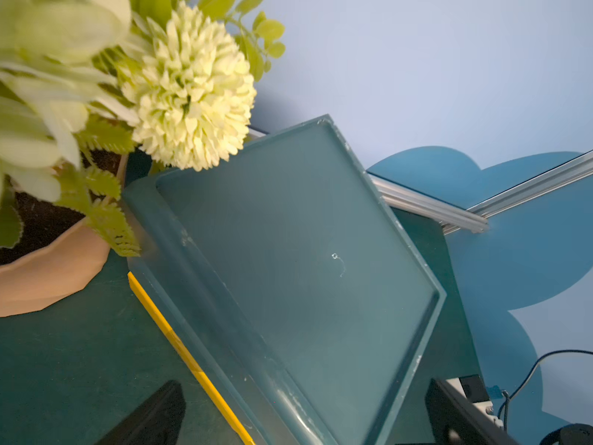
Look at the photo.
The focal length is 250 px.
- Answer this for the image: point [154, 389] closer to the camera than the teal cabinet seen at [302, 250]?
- nope
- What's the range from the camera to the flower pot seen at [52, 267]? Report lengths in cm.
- 16.6 centimeters
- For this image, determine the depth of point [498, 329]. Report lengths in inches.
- 25.6 inches
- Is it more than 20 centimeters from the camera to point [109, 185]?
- nope
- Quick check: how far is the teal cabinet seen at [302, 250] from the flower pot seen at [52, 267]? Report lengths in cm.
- 16.0 centimeters
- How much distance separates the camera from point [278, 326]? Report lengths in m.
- 0.150 meters
